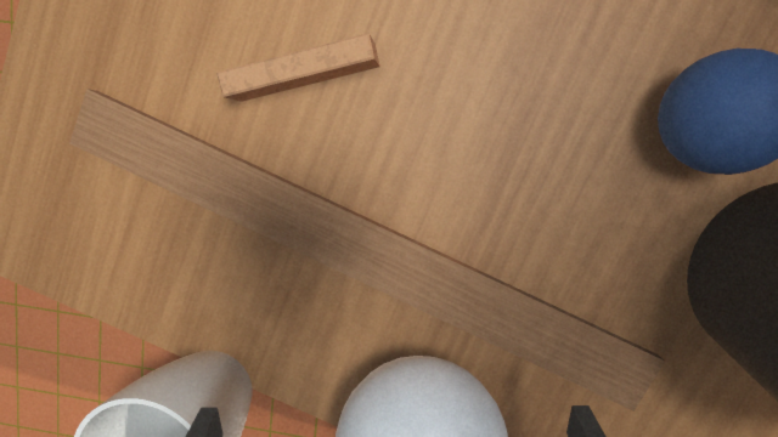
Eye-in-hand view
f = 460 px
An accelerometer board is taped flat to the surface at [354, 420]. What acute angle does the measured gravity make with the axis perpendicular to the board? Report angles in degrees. 64
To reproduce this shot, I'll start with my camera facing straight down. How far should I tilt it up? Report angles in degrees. 11
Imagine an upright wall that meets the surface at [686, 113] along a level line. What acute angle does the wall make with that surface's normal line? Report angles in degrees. 63
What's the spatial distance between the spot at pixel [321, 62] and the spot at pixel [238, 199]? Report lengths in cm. 6.9
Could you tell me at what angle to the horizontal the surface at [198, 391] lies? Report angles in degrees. 86
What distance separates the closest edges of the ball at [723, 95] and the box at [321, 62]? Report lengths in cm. 10.5
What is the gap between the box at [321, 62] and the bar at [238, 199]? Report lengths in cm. 2.3
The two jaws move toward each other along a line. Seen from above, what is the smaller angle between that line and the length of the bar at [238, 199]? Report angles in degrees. 25
